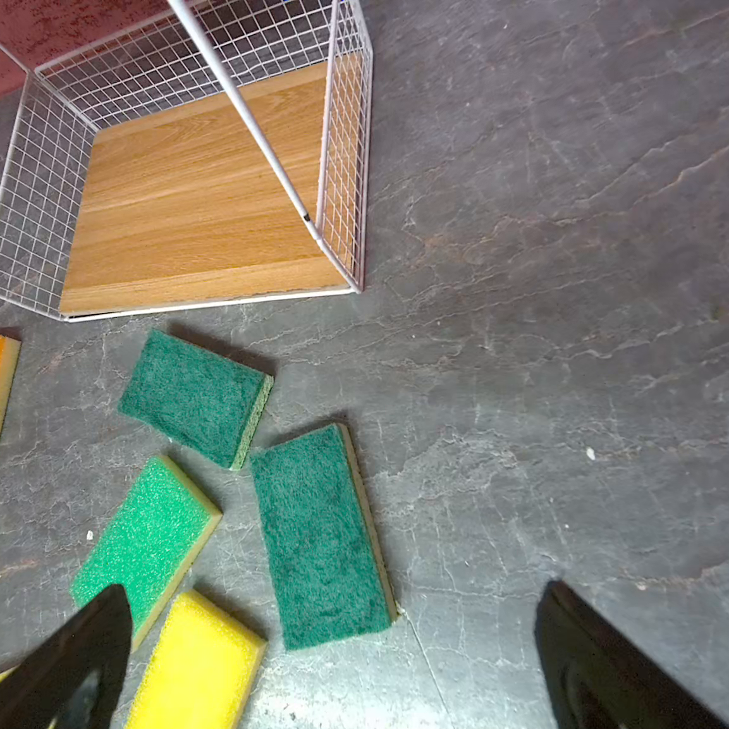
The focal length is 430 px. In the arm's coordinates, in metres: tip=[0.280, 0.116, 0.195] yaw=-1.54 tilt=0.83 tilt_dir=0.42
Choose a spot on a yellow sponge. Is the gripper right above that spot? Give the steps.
Yellow sponge: pixel (205, 659)
Spot straight below the gripper: (439, 540)
Error right in the picture ≈ -0.149 m
Error up in the picture ≈ -0.068 m
Picture right, in the arm's axes = (cos(yaw), sin(yaw)) = (cos(-1.54), sin(-1.54)) = (0.031, -1.000)
Picture up, in the arm's axes = (-sin(yaw), cos(yaw)) = (1.000, 0.031)
Move = error right × picture right + error up × picture up = -0.149 × (0.031, -1.000) + (-0.068) × (1.000, 0.031) = (-0.073, 0.147) m
Goal = tip + move = (0.280, 0.116) + (-0.073, 0.147) = (0.207, 0.263) m
Distance to move = √((-0.073)² + 0.147²) = 0.164 m
Lined up (within 0.02 m)? 0.164 ≥ 0.02, so no
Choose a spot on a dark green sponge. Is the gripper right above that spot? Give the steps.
Dark green sponge: pixel (193, 393)
Spot straight below the gripper: (439, 540)
Error right in the picture ≈ -0.170 m
Error up in the picture ≈ 0.096 m
Picture right, in the arm's axes = (cos(yaw), sin(yaw)) = (cos(-1.54), sin(-1.54)) = (0.031, -1.000)
Picture up, in the arm's axes = (-sin(yaw), cos(yaw)) = (1.000, 0.031)
Move = error right × picture right + error up × picture up = -0.170 × (0.031, -1.000) + 0.096 × (1.000, 0.031) = (0.091, 0.173) m
Goal = tip + move = (0.280, 0.116) + (0.091, 0.173) = (0.371, 0.289) m
Distance to move = √(0.091² + 0.173²) = 0.195 m
Lined up (within 0.02 m)? 0.195 ≥ 0.02, so no
